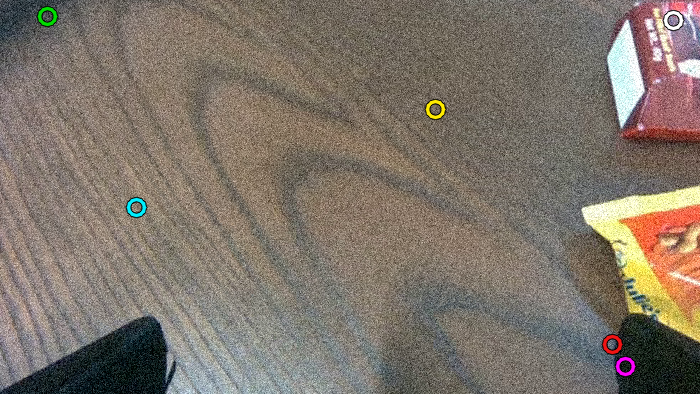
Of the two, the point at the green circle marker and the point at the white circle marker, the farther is the point at the green circle marker.
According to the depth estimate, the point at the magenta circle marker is 3.5 inches from the camera.
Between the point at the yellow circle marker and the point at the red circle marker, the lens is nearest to the point at the red circle marker.
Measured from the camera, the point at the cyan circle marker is 9.6 inches away.
